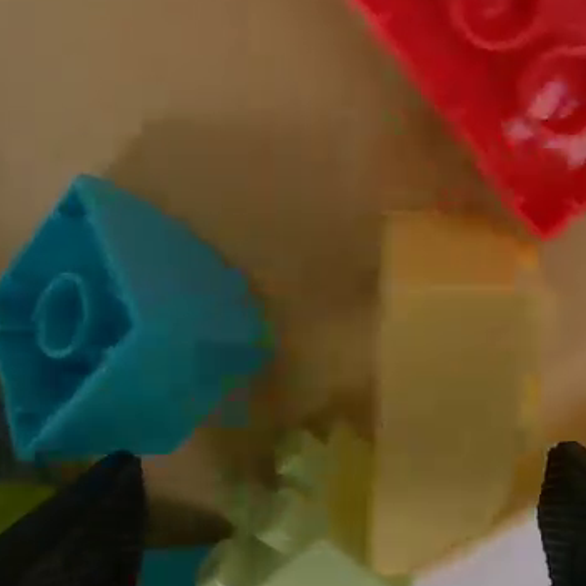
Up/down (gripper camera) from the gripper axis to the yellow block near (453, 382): up
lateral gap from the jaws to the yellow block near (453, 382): right 1.5 cm
